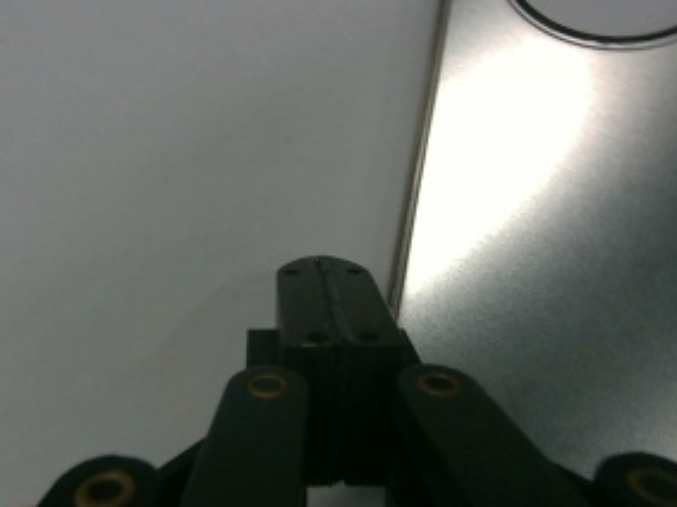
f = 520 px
The spot at pixel column 259, row 345 has a depth from the camera of 85 mm.
Between the spot at pixel column 61, row 137 and the spot at pixel column 371, row 453, the nearer to the camera turns out to be the spot at pixel column 371, row 453.
The depth of the spot at pixel column 608, row 39 is 140 mm.
The spot at pixel column 331, row 87 is at a depth of 137 mm.
The spot at pixel column 393, row 32 appears at a camera distance of 143 mm.
From the spot at pixel column 608, row 39 to the spot at pixel column 278, row 130 it is 86 mm.
Looking through the camera, the spot at pixel column 278, row 130 is about 133 mm away.
